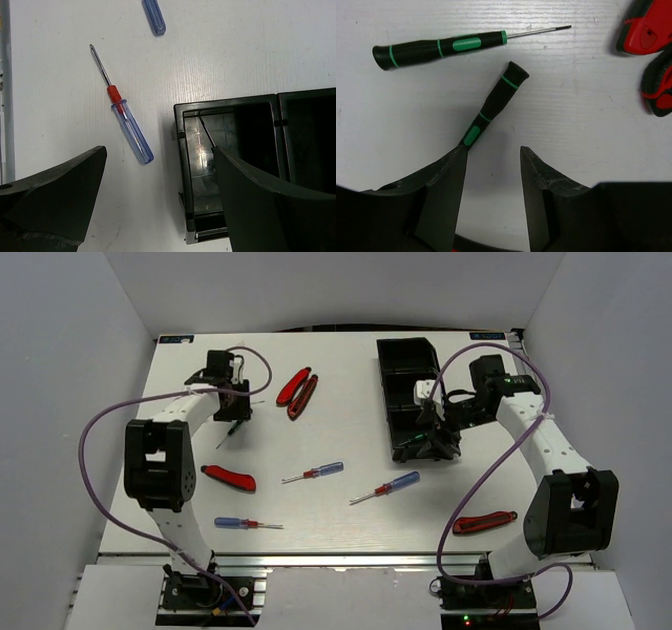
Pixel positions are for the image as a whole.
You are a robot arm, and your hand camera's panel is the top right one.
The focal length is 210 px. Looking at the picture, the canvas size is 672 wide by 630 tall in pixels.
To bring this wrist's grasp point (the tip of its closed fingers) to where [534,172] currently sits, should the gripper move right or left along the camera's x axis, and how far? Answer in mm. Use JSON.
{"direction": "right", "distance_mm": 21}

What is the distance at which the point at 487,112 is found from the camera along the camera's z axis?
169 mm

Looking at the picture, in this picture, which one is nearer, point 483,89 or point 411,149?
point 483,89

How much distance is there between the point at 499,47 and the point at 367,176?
0.178 m

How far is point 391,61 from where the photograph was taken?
5.94 inches

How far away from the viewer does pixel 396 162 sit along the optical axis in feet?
0.651

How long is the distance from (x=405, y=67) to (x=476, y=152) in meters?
0.096

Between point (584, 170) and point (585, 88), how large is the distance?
0.262 feet

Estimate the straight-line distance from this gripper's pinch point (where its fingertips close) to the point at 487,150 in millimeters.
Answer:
44

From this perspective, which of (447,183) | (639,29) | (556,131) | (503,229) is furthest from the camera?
(503,229)

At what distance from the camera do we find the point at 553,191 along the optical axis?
2.64 inches

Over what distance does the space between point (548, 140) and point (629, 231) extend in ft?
0.531

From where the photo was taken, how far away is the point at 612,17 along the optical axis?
15.3cm

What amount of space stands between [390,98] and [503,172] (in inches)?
4.80

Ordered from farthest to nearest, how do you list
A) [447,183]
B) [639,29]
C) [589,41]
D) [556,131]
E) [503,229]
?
[503,229]
[556,131]
[589,41]
[639,29]
[447,183]

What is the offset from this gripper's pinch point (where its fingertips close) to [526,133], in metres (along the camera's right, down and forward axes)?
(0.029, -0.012, 0.038)

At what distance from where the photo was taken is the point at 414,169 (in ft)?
0.660

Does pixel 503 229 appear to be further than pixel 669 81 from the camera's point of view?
Yes

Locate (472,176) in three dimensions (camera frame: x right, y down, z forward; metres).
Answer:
(-0.028, 0.049, 0.204)

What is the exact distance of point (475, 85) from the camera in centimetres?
17.2

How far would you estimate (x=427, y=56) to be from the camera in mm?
153

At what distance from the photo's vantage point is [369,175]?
204 mm

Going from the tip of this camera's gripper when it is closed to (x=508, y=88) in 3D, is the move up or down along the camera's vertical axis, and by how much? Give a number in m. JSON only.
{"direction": "up", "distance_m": 0.047}

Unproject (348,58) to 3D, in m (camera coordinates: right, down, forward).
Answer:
(-0.122, -0.056, 0.165)

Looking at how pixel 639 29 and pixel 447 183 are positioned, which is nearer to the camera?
pixel 447 183

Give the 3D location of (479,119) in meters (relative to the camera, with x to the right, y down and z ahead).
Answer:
(-0.017, -0.008, 0.172)

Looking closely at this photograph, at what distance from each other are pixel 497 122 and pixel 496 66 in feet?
0.156
